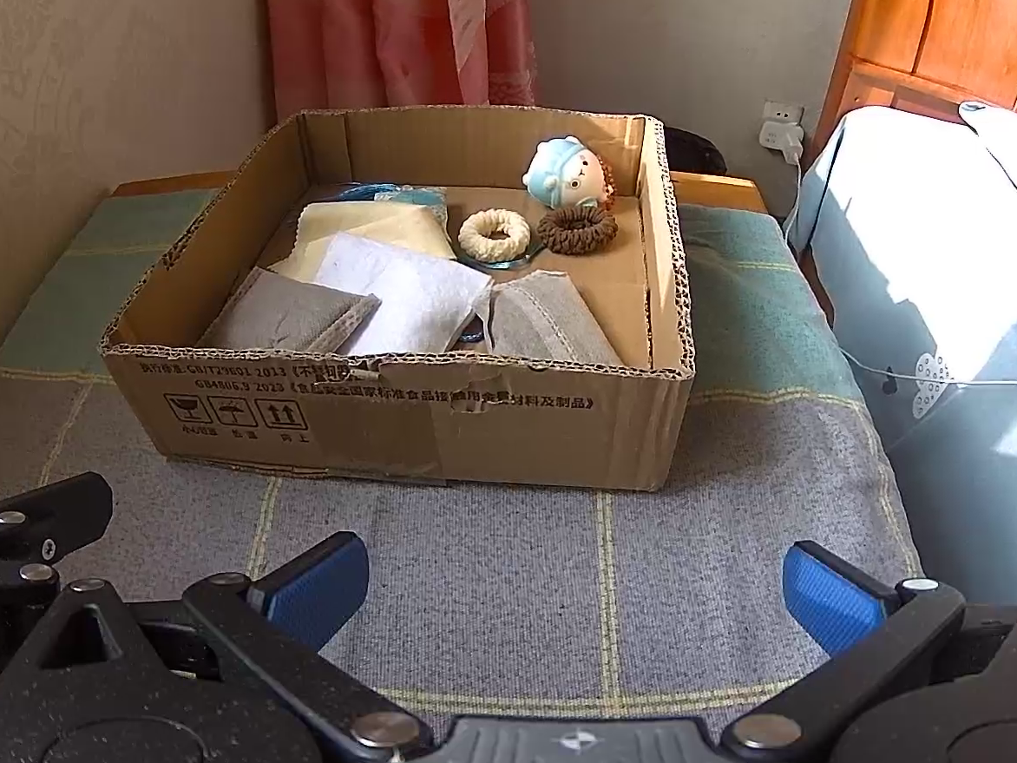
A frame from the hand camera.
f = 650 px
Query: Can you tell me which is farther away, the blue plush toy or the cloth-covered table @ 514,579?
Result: blue plush toy
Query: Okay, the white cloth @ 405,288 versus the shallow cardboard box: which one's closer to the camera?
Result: shallow cardboard box
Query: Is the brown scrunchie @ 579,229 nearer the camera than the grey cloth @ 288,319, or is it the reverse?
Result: grey cloth
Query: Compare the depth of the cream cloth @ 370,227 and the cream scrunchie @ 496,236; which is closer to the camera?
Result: cream cloth
